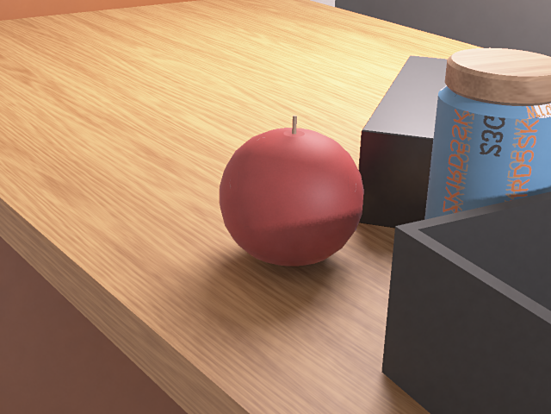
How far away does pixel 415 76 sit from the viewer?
2.235 feet

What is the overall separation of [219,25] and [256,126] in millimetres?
383

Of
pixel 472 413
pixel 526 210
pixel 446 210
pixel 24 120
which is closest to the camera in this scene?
pixel 472 413

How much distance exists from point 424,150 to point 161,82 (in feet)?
1.248

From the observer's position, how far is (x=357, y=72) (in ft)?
3.036

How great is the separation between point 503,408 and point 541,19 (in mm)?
853

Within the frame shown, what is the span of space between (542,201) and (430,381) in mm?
104

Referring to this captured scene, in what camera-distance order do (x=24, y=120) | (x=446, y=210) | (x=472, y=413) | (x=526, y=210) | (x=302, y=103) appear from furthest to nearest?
(x=302, y=103) → (x=24, y=120) → (x=446, y=210) → (x=526, y=210) → (x=472, y=413)

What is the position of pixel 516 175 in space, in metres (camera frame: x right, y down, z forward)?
(0.121, -0.016, 0.460)

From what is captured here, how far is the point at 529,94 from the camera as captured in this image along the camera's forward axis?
0.446 m

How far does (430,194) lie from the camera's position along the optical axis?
0.496 metres

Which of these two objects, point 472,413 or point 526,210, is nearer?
point 472,413

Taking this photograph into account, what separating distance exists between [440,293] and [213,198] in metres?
0.261

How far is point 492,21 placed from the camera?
1.180 m

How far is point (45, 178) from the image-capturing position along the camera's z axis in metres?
0.637

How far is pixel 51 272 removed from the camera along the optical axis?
0.552m

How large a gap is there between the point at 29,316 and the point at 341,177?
2.822ft

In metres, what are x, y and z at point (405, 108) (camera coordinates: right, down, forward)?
(0.086, -0.065, 0.606)

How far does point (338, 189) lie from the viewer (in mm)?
491

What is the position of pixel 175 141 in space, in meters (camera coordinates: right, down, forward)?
(-0.078, -0.052, 0.718)

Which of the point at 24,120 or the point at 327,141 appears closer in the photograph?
the point at 327,141

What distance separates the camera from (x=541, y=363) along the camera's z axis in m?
0.335

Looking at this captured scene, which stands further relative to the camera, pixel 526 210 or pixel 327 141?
pixel 327 141
